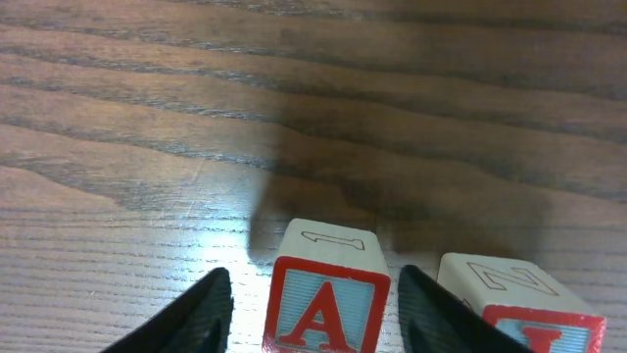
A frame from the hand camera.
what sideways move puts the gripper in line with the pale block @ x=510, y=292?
Right by 5.3 cm
